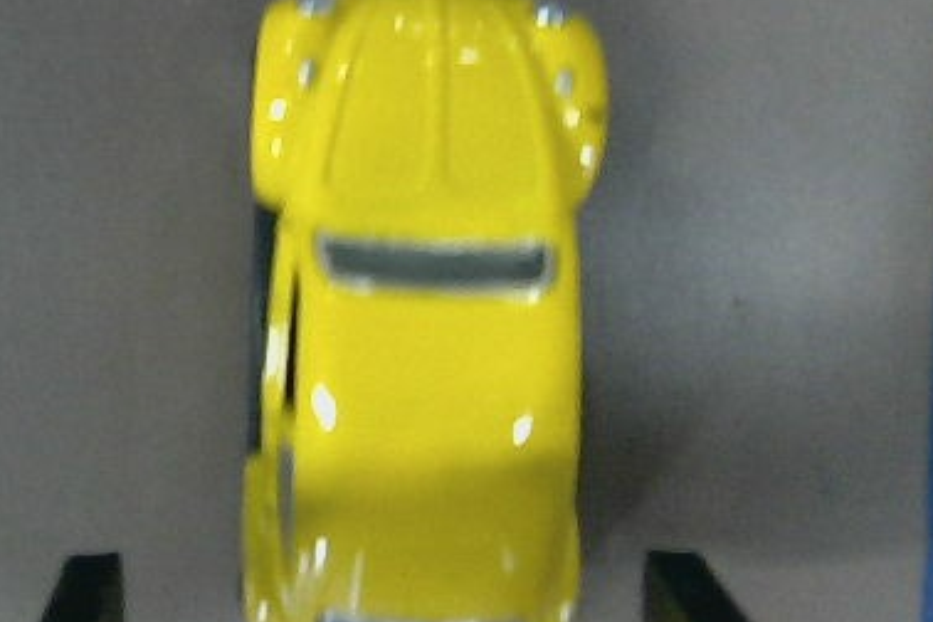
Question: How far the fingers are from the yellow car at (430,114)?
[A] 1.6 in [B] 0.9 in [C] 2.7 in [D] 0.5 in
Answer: C

